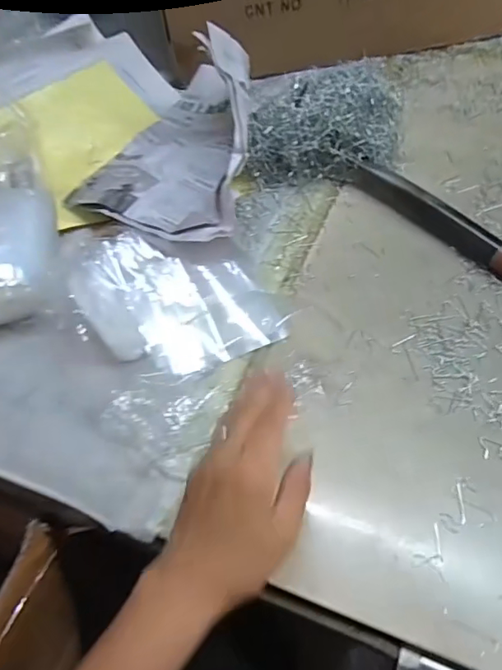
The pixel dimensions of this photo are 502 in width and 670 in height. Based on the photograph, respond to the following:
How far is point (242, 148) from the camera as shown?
534 millimetres

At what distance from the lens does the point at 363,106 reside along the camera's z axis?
58.2 cm

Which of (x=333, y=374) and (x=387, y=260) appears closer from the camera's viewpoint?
(x=333, y=374)

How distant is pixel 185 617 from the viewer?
12.12 inches

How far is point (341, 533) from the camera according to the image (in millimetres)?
380

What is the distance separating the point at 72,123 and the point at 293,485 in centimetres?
52.4

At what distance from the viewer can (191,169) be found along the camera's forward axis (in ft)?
1.931

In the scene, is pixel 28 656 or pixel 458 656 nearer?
pixel 458 656

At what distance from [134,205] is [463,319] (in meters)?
0.345

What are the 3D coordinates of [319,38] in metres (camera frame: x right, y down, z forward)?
(0.097, -0.419, 0.756)

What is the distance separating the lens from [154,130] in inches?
26.07

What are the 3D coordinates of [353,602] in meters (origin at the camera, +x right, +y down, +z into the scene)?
(0.068, 0.177, 0.354)

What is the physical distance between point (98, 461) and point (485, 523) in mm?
292

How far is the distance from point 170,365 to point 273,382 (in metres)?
0.121

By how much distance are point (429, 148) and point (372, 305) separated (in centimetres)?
27.8

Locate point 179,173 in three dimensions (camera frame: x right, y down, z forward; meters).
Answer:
(-0.078, -0.177, 0.587)

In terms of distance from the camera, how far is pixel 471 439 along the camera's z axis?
1.371ft

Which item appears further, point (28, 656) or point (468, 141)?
point (468, 141)

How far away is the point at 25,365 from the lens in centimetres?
48.3

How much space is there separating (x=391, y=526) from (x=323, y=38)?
67.1cm

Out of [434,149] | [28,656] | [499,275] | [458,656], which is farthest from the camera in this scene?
[434,149]

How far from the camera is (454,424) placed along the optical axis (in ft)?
1.400

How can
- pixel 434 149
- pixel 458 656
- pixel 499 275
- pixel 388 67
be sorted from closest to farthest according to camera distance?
1. pixel 458 656
2. pixel 499 275
3. pixel 434 149
4. pixel 388 67
